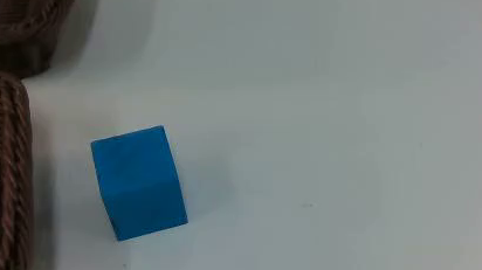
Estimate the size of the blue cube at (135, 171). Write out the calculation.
True size ≈ 6.6 cm
Endpoints: (126, 134), (150, 232)
Size in the image = √((150 - 126)² + (232 - 134)²) = 101 px
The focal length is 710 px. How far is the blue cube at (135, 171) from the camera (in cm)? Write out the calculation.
Distance from the camera = focal length × true size / size in the image = 710 × 6.6 / 101 = 46.4 cm
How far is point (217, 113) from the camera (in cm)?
54.9
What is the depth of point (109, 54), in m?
0.599
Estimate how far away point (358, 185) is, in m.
0.497
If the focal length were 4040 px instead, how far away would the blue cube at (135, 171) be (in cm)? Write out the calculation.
Distance from the camera = focal length × true size / size in the image = 4040 × 6.6 / 101 = 264.0 cm
